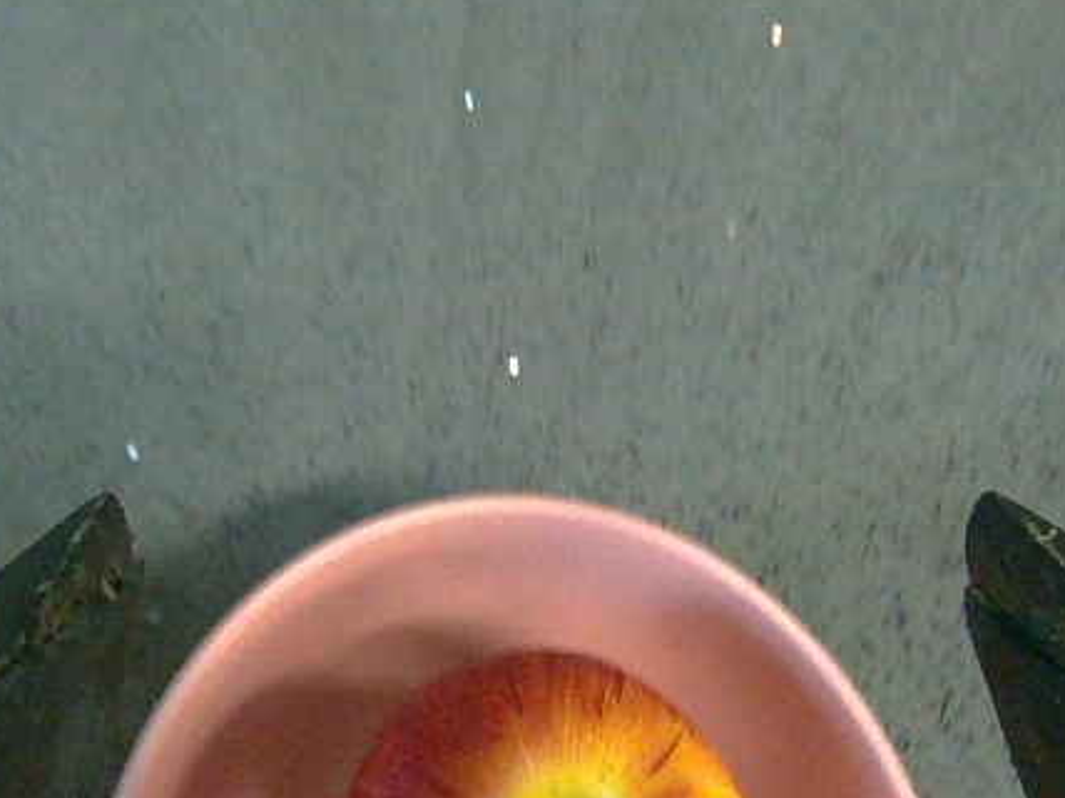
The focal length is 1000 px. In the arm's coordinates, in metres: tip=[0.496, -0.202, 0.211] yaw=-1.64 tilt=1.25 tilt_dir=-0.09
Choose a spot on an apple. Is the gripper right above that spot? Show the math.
Apple: at (533, 764)
Where the gripper would land: (457, 737)
Offset right in the image ≈ 0.012 m
Offset up in the image ≈ -0.004 m
Image right, in the arm's axes = (cos(yaw), sin(yaw)) = (cos(-1.64), sin(-1.64)) = (-0.069, -0.998)
Image up, in the arm's axes = (-sin(yaw), cos(yaw)) = (0.998, -0.069)
Move = offset right · image right + offset up · image up = 0.012 · (-0.069, -0.998) + (-0.004) · (0.998, -0.069) = (-0.005, -0.012) m
New position = tip + move = (0.496, -0.202) + (-0.005, -0.012) = (0.491, -0.214) m
Length of the move = √((-0.005)² + (-0.012)²) = 0.013 m
Lined up (within 0.02 m)? 0.013 < 0.02, so yes
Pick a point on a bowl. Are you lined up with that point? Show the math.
Bowl: at (302, 657)
Where the gripper would land: (457, 737)
Offset right in the image ≈ -0.026 m
Offset up in the image ≈ 0.019 m
Image right, in the arm's axes = (cos(yaw), sin(yaw)) = (cos(-1.64), sin(-1.64)) = (-0.069, -0.998)
Image up, in the arm's axes = (-sin(yaw), cos(yaw)) = (0.998, -0.069)
Move = offset right · image right + offset up · image up = -0.026 · (-0.069, -0.998) + 0.019 · (0.998, -0.069) = (0.021, 0.025) m
New position = tip + move = (0.496, -0.202) + (0.021, 0.025) = (0.517, -0.177) m
Length of the move = √(0.021² + 0.025²) = 0.033 m
Lined up (within 0.02 m)? 0.033 ≥ 0.02, so no
